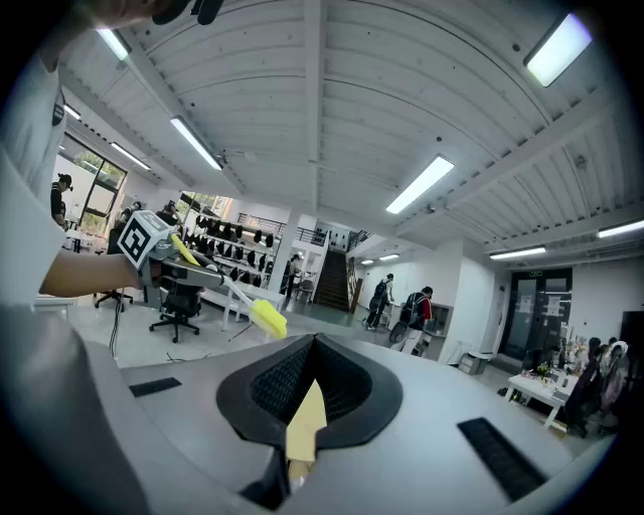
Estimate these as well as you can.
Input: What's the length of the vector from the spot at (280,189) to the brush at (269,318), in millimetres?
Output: My estimate is 3472 millimetres.
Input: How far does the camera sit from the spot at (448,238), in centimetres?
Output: About 306.5 centimetres.
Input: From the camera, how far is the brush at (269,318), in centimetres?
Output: Its depth is about 27.3 centimetres.
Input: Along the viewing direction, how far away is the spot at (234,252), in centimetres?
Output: Depth: 279.1 centimetres.
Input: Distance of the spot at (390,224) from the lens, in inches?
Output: 135.9 inches.
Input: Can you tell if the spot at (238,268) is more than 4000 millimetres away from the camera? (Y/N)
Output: N
